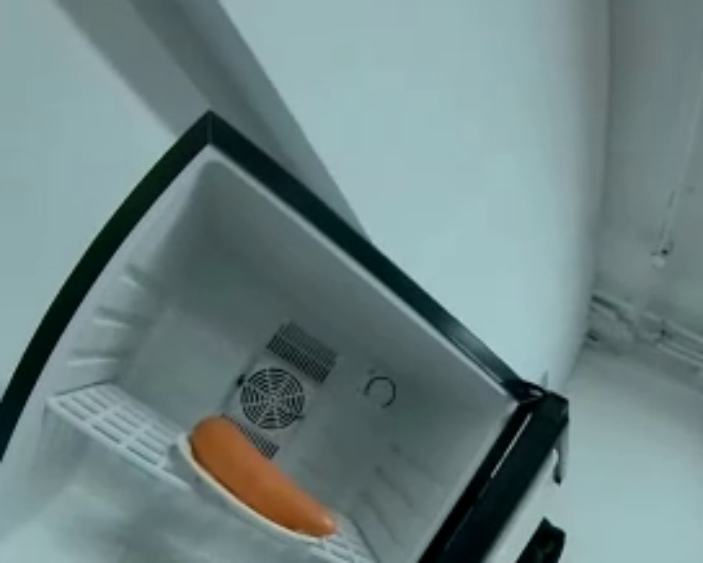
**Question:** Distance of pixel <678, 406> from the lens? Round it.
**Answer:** 258cm.

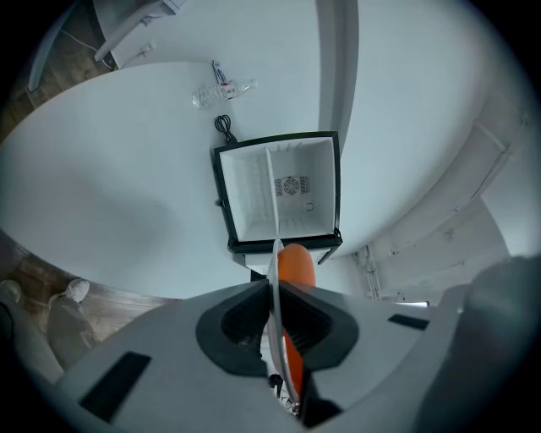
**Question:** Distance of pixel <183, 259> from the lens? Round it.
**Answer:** 29cm.

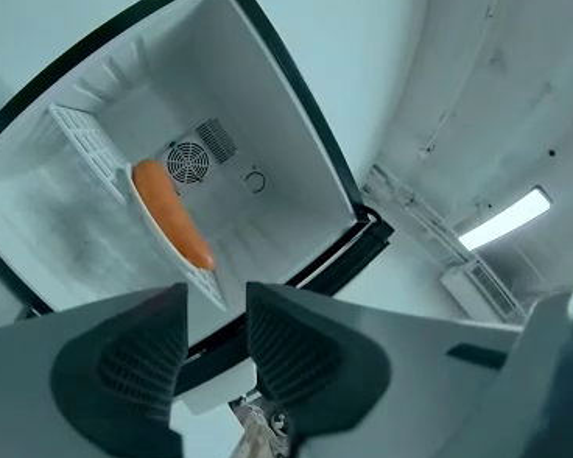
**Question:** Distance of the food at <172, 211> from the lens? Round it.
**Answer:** 26cm.

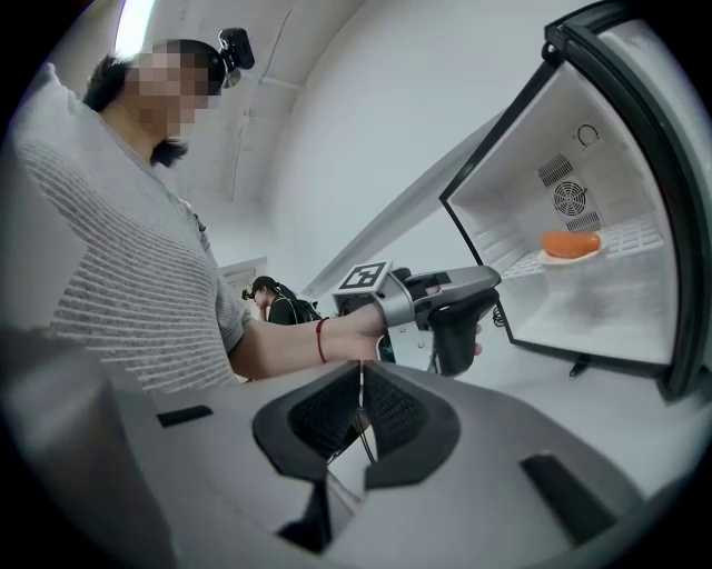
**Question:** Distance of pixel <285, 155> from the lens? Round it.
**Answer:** 146cm.

